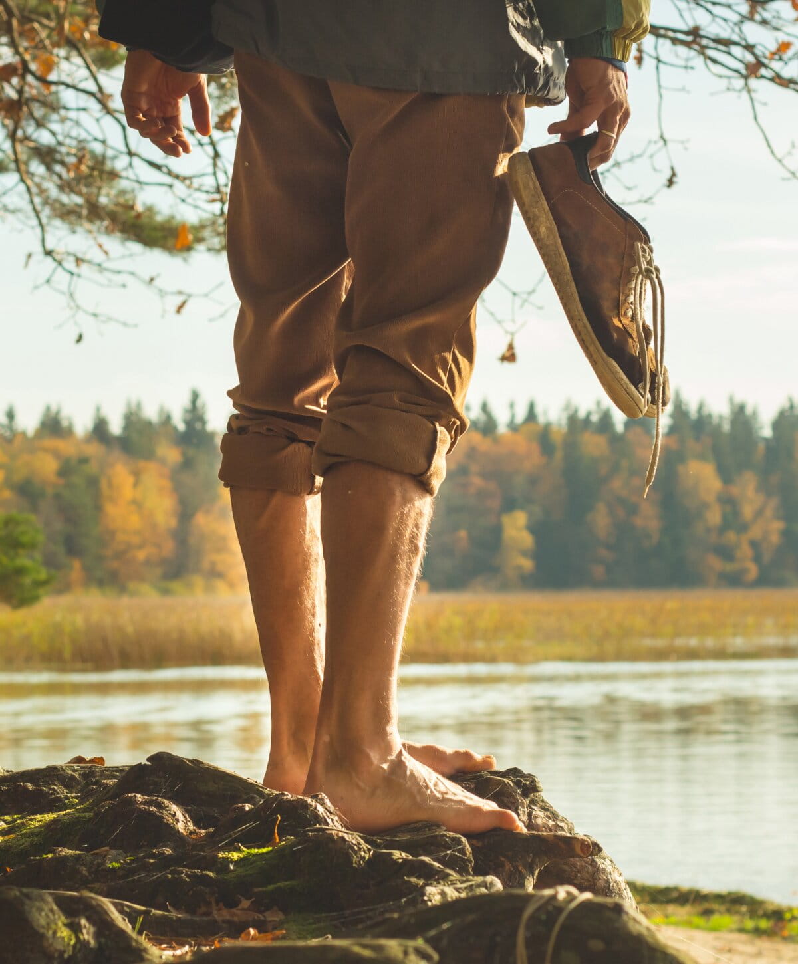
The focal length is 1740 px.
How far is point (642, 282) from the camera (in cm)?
208.1
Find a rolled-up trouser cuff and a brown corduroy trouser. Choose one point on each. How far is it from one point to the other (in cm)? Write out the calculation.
Rolled-up trouser cuff: at (384, 443), depth ≈ 195.9 cm
Brown corduroy trouser: at (358, 272), depth ≈ 204.7 cm
Offset across the image ≈ 20.5 cm
Depth offset = 204.7 − 195.9 = 8.8 cm
Total distance = √(offset across the image² + depth offset²) = √(20.5² + 8.8²) = 22.3 cm
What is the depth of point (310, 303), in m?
2.218
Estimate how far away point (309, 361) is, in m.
2.236
